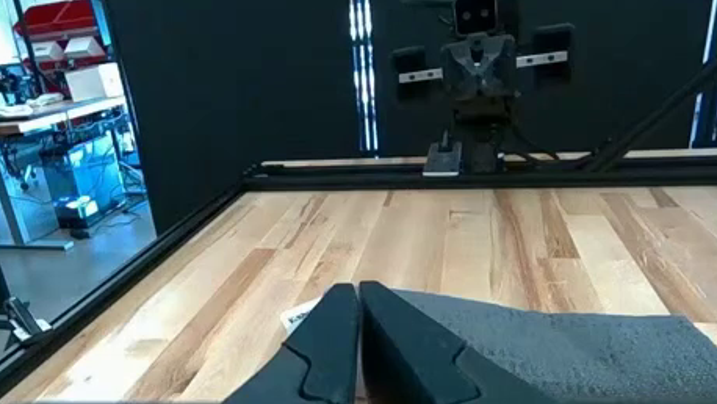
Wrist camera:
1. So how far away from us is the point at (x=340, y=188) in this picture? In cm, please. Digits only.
76.1
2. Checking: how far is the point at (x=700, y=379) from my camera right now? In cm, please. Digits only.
29.4
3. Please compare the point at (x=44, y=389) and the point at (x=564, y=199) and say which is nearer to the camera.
point at (x=44, y=389)
